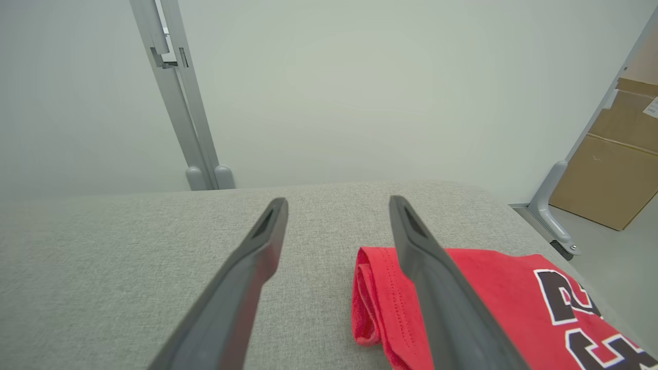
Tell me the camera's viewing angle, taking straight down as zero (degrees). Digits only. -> 57
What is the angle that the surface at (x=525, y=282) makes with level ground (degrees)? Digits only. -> 26
